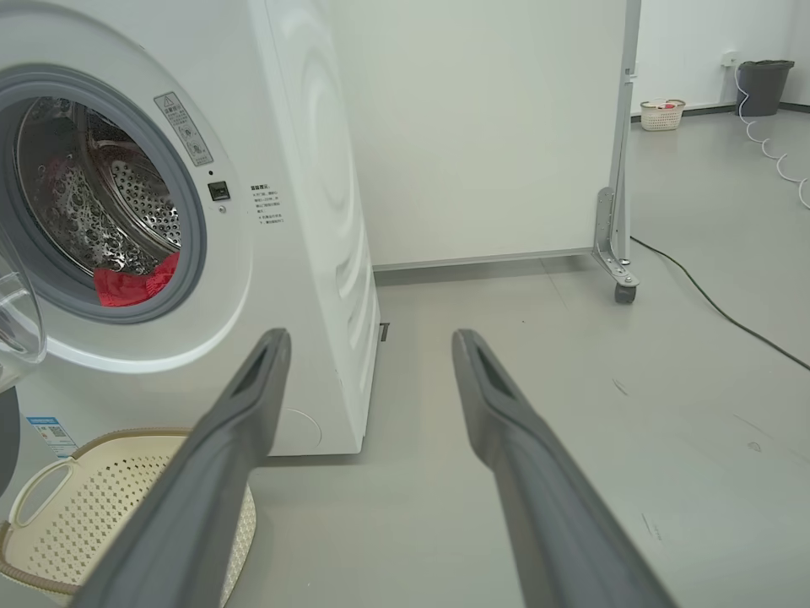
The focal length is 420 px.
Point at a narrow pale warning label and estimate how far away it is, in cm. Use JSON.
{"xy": [170, 104], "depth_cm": 41.9}
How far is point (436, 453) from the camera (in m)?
0.634
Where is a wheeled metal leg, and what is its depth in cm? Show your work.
Location: (604, 208)
Edge pixels: (597, 201), (624, 302)
Apparent size = √((624 − 597)² + (302 − 201)²) = 105 px
Actual size ≈ 23.9 cm
Depth = focal length × actual size / apparent size = 420 × 23.9 / 105 = 95.6 cm
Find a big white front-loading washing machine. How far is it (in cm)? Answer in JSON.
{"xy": [136, 121], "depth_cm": 43.0}
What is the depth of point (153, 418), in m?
0.636
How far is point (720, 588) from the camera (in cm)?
40.9
